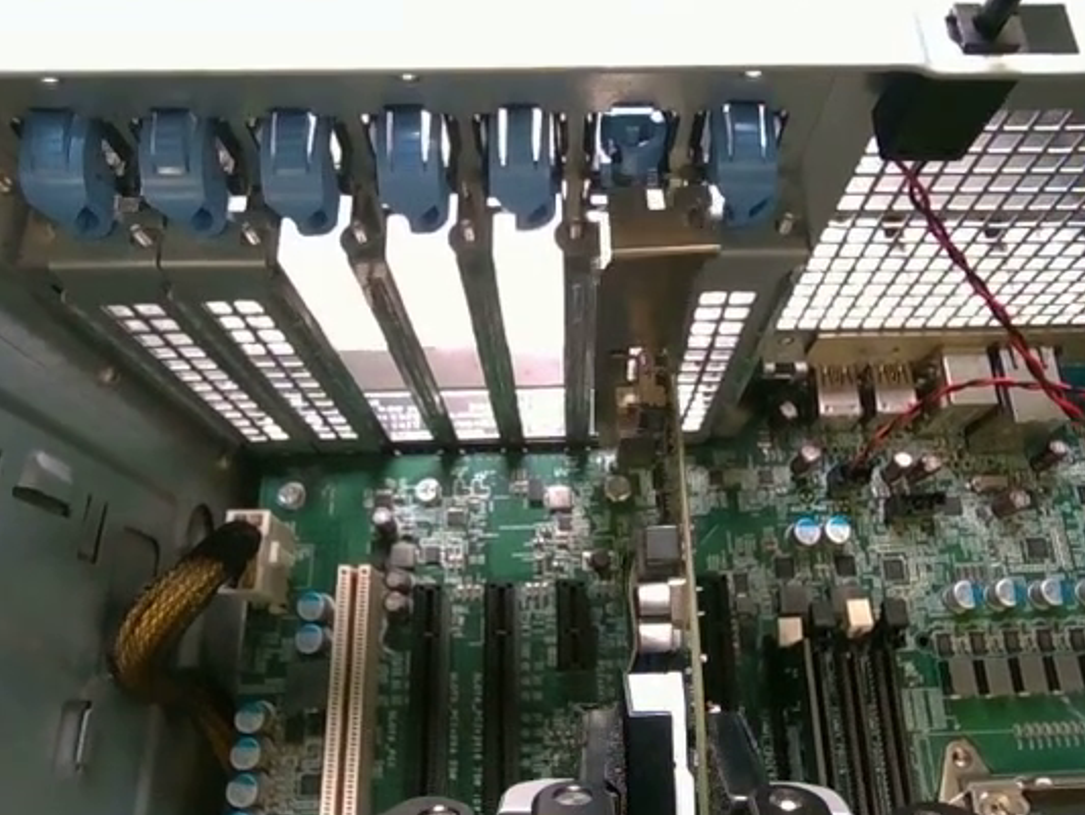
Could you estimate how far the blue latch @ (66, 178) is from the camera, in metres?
approx. 0.137 m
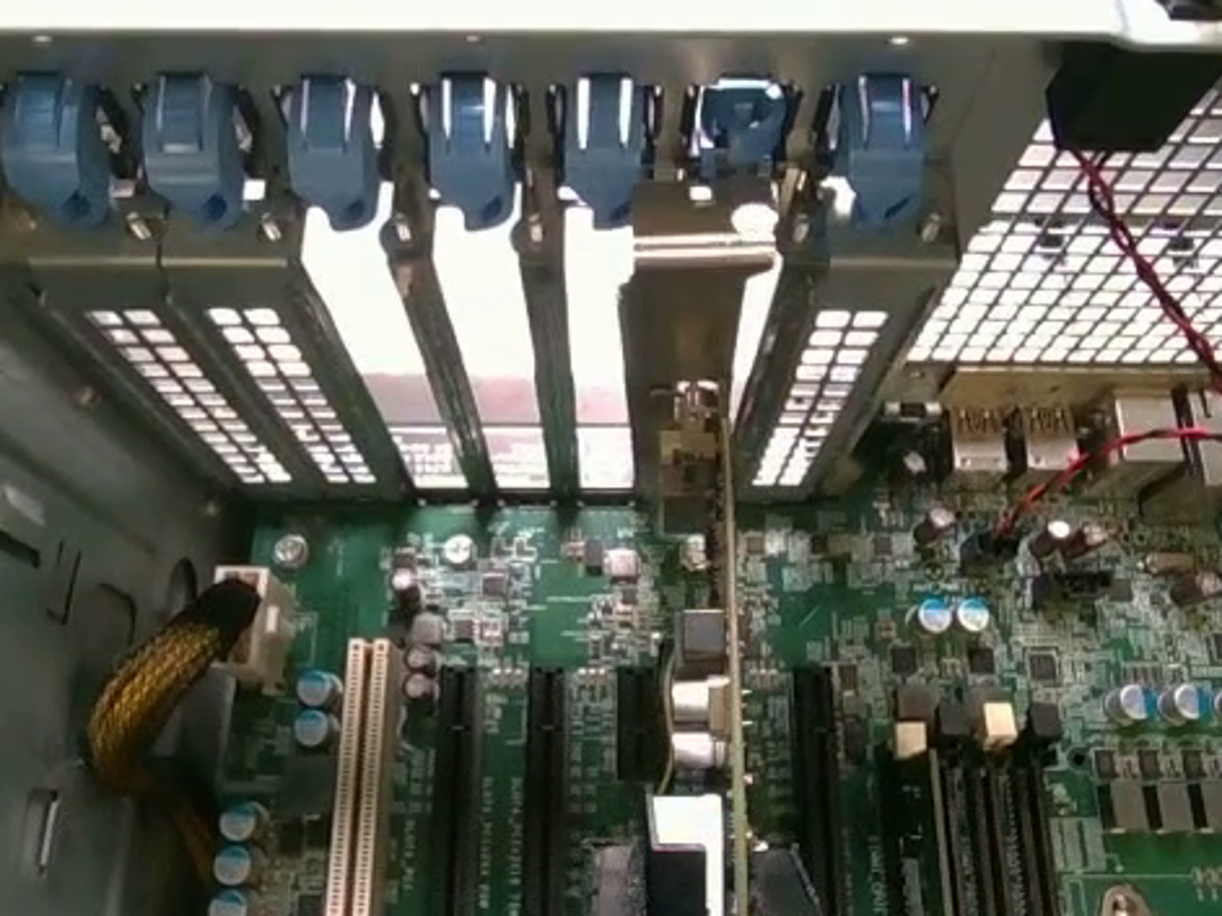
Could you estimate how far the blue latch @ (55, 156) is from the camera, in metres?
approx. 0.145 m
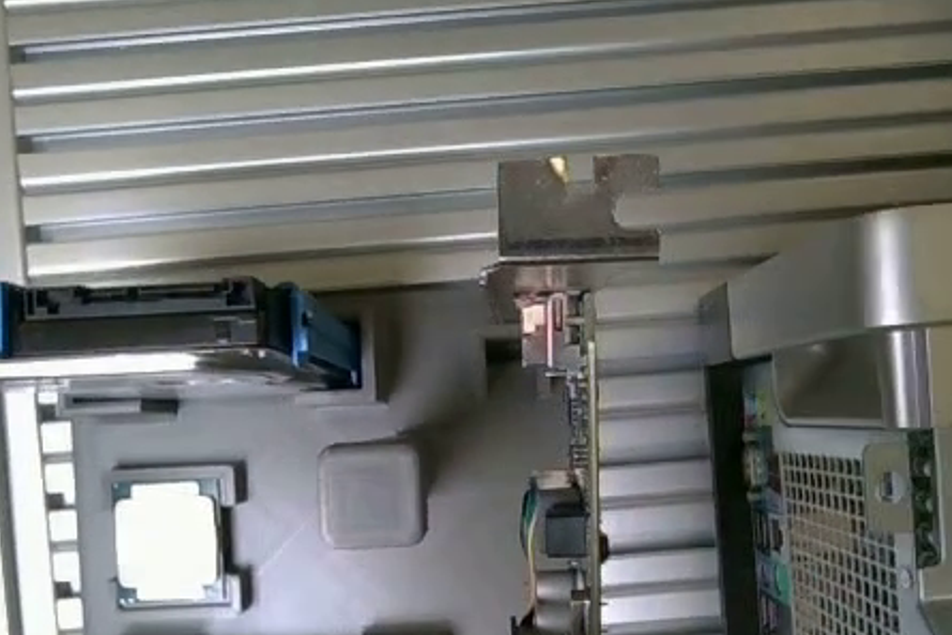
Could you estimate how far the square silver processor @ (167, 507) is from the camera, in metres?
approx. 0.357 m
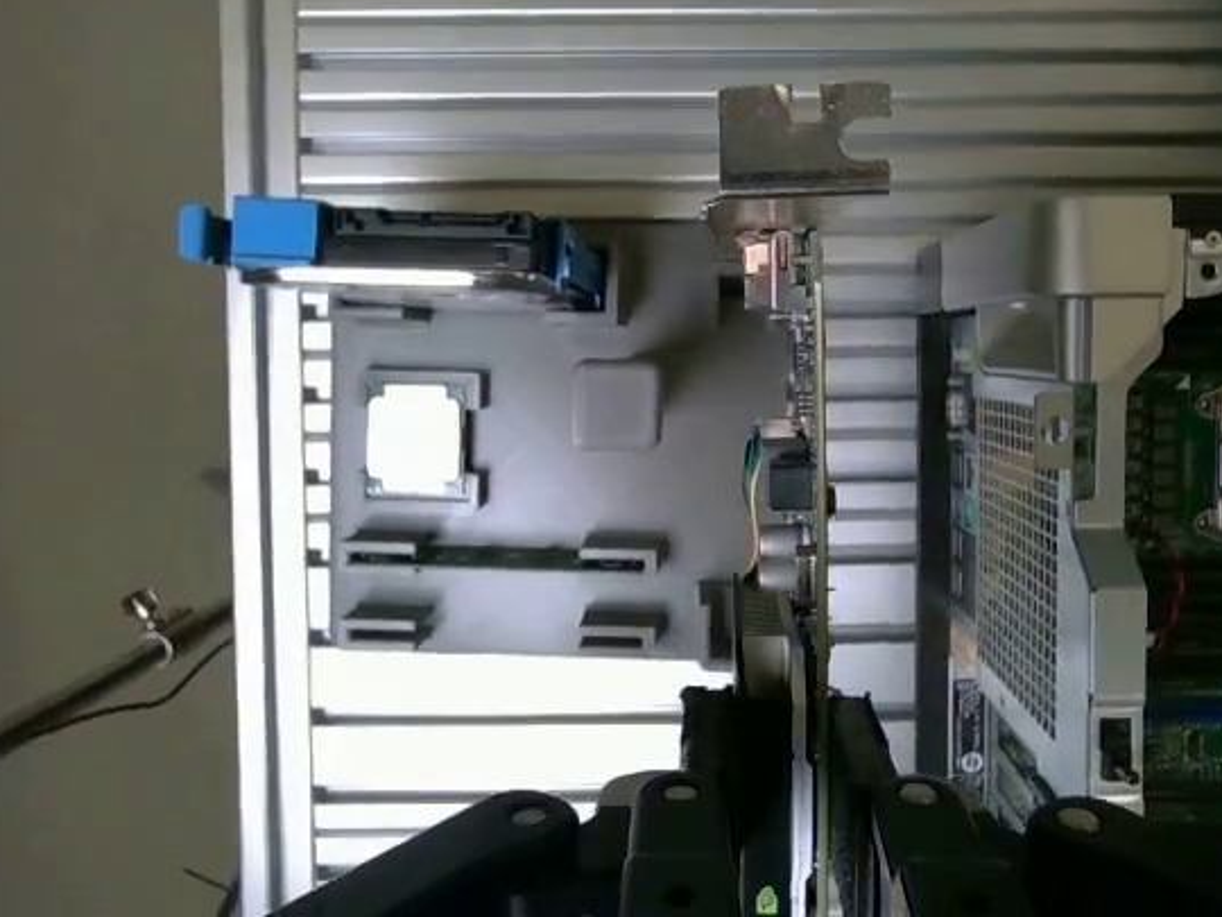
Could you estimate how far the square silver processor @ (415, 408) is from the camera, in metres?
approx. 0.412 m
